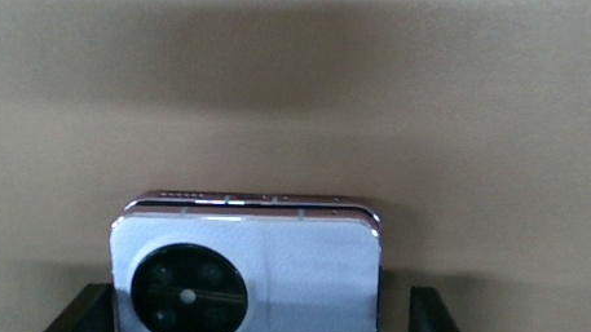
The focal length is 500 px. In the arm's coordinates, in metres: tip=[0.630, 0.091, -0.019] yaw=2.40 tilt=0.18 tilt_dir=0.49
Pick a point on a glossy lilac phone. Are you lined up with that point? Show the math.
Glossy lilac phone: pixel (245, 302)
Where the gripper would land: (263, 296)
Offset right in the picture: about -0.002 m
Offset up in the picture: about 0.014 m
Picture right, in the arm's axes = (cos(yaw), sin(yaw)) = (cos(2.40), sin(2.40)) = (-0.737, 0.675)
Picture up, in the arm's axes = (-sin(yaw), cos(yaw)) = (-0.675, -0.737)
Move = offset right * picture right + offset up * picture up = -0.002 * (-0.737, 0.675) + 0.014 * (-0.675, -0.737) = (-0.008, -0.012) m
New position = tip + move = (0.630, 0.091) + (-0.008, -0.012) = (0.622, 0.079) m
Distance to move = sqrt((-0.008)^2 + (-0.012)^2) = 0.014 m
Lined up (within 0.02 m)? 0.014 < 0.02, so yes
